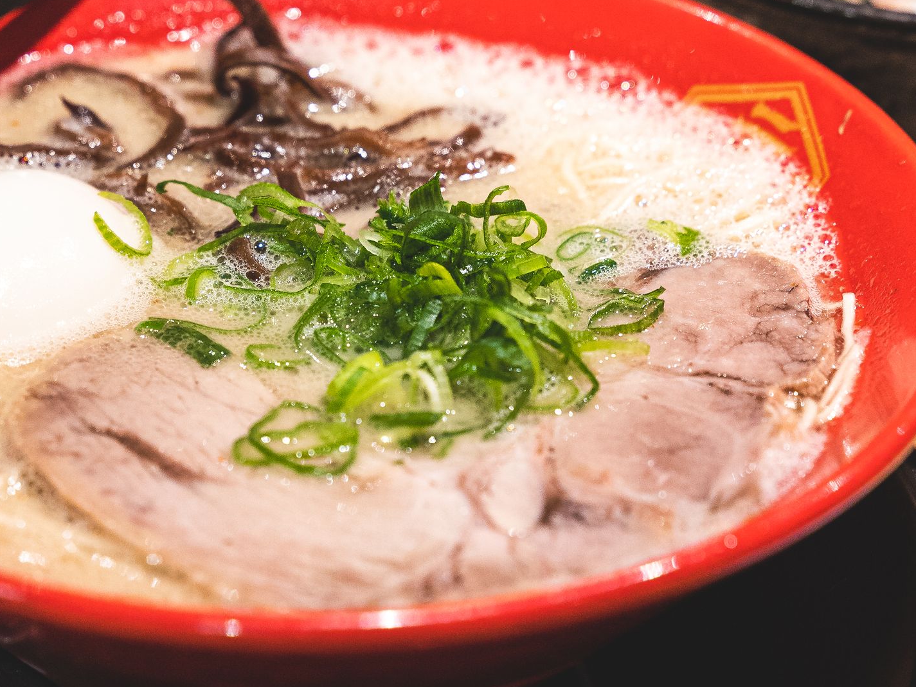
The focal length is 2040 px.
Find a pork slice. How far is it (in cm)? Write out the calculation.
Location: (223, 508)
Edges: (24, 398), (445, 572)
Apparent span = sqrt((445 - 24)^2 + (572 - 398)^2) = 456 px
Real span: about 6.8 cm
Depth = focal length * real span / apparent span = 2040 * 6.8 / 456 = 30.4 cm
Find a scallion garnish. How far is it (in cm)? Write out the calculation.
Location: (417, 316)
Edges: (147, 321), (658, 312)
Apparent span = sqrt((658 - 147)^2 + (321 - 312)^2) = 511 px
Real span: about 8.5 cm
Depth = focal length * real span / apparent span = 2040 * 8.5 / 511 = 33.9 cm
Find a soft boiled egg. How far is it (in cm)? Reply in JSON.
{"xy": [11, 267], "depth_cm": 35.6}
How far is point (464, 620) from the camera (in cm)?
26.8
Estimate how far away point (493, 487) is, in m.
0.30
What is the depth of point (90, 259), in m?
0.36
